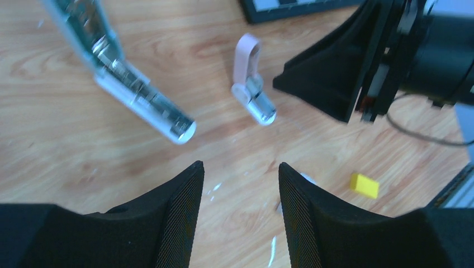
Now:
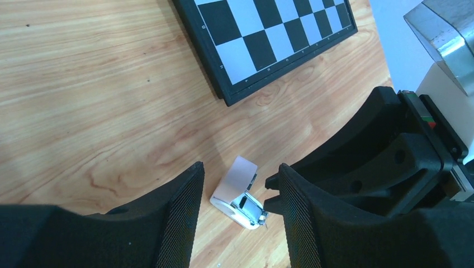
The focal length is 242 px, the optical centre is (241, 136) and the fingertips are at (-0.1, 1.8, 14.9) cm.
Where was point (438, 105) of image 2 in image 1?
out of view
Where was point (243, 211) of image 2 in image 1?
[256, 103]
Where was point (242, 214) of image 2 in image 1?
[255, 105]
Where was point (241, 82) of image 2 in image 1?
[264, 12]
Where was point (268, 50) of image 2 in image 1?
out of view
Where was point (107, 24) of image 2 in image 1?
out of view
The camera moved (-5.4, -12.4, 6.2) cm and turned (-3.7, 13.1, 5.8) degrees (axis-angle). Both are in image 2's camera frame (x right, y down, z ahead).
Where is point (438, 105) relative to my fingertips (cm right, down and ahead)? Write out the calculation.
Same point in image 1: out of view, so can't triangulate
Depth ≈ 13.9 cm
Right of the camera ≈ 11.5 cm
Down from the camera ≈ -1.8 cm
Offset = (right, down, depth) − fingertips = (11.5, -1.8, 13.9) − (-0.1, 1.8, 14.9) = (11.6, -3.6, -1.0) cm
Between the fingers? no
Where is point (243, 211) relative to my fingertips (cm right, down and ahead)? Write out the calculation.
Same point in image 1: (256, 103)
Lens distortion: small
With the camera's turn undone = (256, 103) rotated by (3.7, -13.1, -5.8) degrees = (196, 88)
Parallax in y = 88 − 211 = -123 px
Pixels from centre = 88 − 136 = -48 px
Depth = (focal length × move down − pixels from centre × move ahead) / parallax = (242 × (-12.4) − (-48) × 6.2) / (-123) = (-3000.8 − (-297.6)) / (-123) = -2703.2 / (-123) = 22.0 cm
Right of the camera = (x − centre x) × depth / focal length = (243 − 241) × 22.0 / 242 = 0.2 cm
Down from the camera = (y − centre y) × depth / focal length = (211 − 136) × 22.0 / 242 = 6.8 cm
Offset = (right, down, depth) − fingertips = (0.2, 6.8, 22.0) − (-0.1, 1.8, 14.9) = (0.3, 5.0, 7.1) cm
Between the fingers? no
